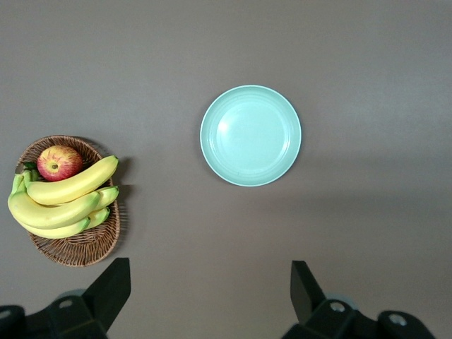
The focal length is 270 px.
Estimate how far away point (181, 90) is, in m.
0.55
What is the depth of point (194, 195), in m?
0.58
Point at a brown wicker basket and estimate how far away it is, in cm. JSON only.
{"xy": [82, 250], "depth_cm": 59.4}
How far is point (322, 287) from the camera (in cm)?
60.2
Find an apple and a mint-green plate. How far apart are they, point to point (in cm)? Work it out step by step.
Apple: pixel (58, 162), depth ~ 51.0 cm
Mint-green plate: pixel (250, 133), depth ~ 55.6 cm
Offset in the image plane ~ 36.8 cm
Depth offset = 55.6 - 51.0 = 4.6 cm
Distance = sqrt(offset in the image plane**2 + depth offset**2) = sqrt(36.8**2 + 4.6**2) = 37.1 cm
